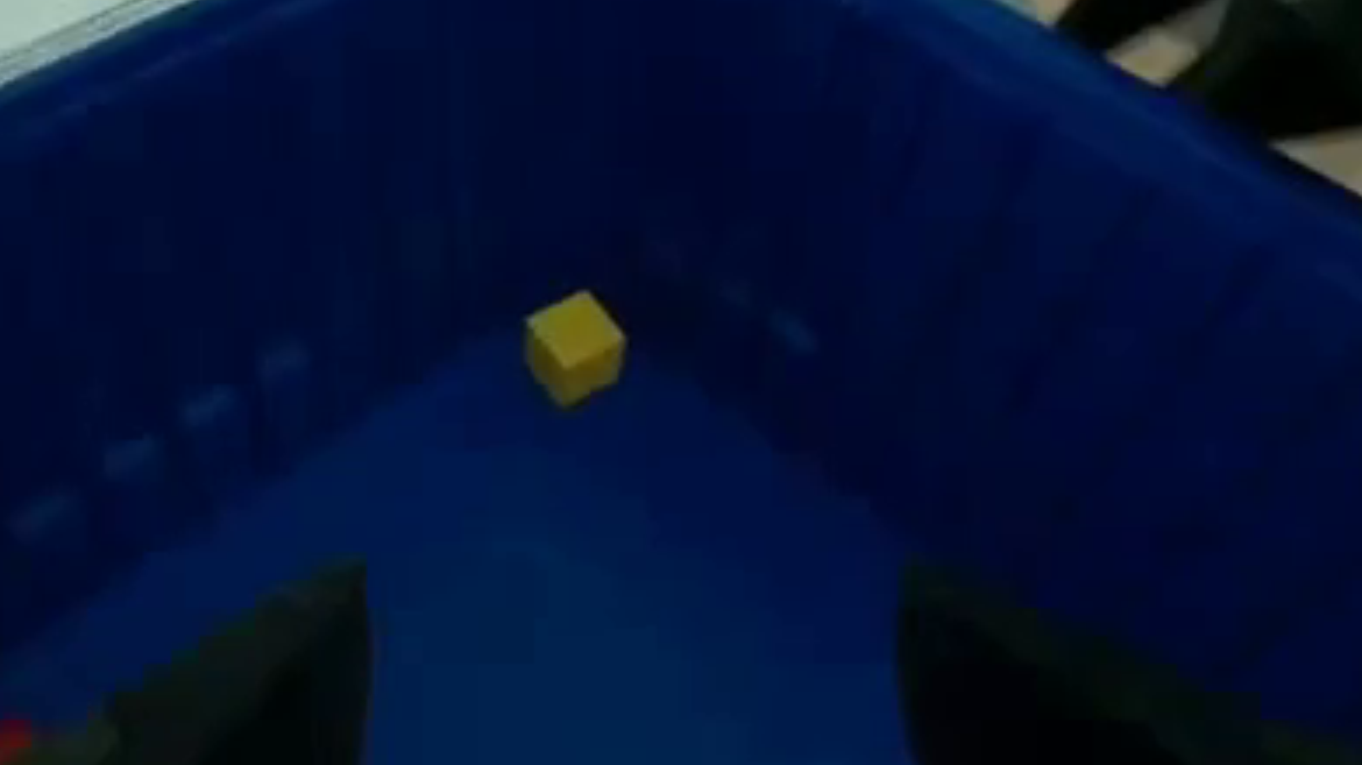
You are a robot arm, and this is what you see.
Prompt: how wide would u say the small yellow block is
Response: 39 mm.

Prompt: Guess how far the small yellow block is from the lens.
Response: 464 mm.

